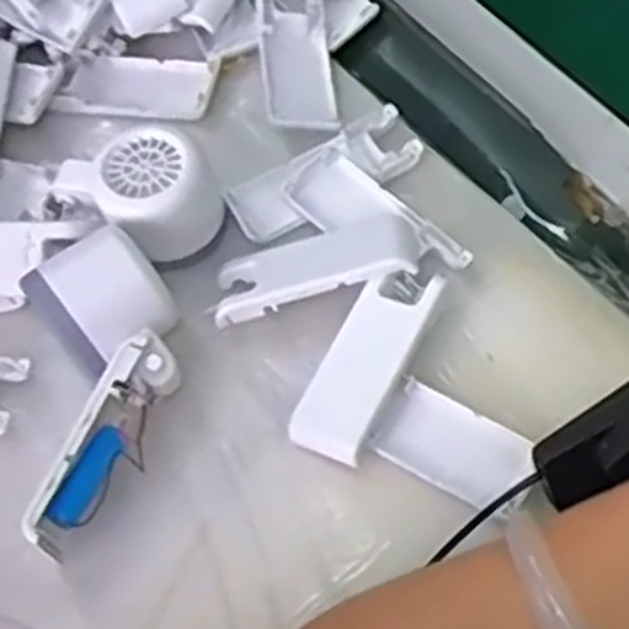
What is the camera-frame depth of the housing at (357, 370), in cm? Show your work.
Opposite edges: (435, 275), (336, 461)
True size across the view ≈ 10.0 cm
Apparent size = √((435 - 336)² + (461 - 275)²) = 211 px
Focal length ≈ 970 px
Distance from the camera = focal length · true size / apparent size = 970 · 10.0 / 211 = 46.0 cm
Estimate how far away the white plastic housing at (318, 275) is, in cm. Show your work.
Opposite edges: (216, 308), (425, 248)
True size across the view ≈ 11.0 cm
Apparent size = √((425 - 216)² + (308 - 248)²) = 217 px
Distance from the camera = focal length · true size / apparent size = 970 · 11.0 / 217 = 49.2 cm
